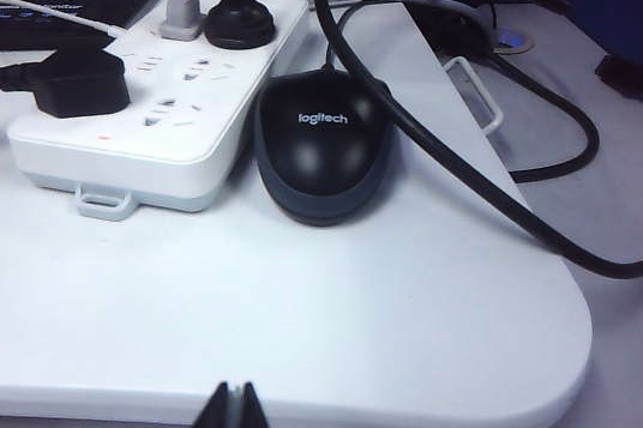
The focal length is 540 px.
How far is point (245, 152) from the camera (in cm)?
26.2
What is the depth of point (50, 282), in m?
0.20
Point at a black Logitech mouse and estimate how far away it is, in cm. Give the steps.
Pixel: (322, 136)
Endpoints: (256, 160), (393, 133)
Size in the image = sqrt((393 - 256)**2 + (160 - 133)**2) = 140 px
Physical size ~ 6.0 cm
Distance from the camera = focal length * physical size / size in the image = 540 * 6.0 / 140 = 23.1 cm
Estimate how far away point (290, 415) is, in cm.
16.5
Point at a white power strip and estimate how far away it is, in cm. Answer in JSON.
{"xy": [164, 151], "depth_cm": 21.6}
